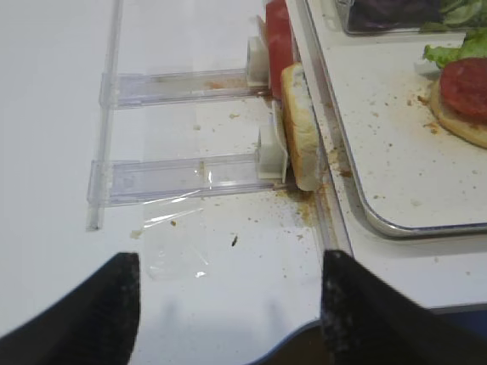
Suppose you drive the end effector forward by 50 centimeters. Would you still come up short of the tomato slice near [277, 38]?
no
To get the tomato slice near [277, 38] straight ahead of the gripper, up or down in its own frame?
up
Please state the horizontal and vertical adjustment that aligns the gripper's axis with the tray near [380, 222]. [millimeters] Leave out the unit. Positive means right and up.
[108, -63]
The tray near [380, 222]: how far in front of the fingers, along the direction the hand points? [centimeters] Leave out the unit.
16.2
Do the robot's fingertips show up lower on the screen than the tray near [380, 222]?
yes
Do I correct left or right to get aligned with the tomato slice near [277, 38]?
right
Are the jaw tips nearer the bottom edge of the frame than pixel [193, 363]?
no
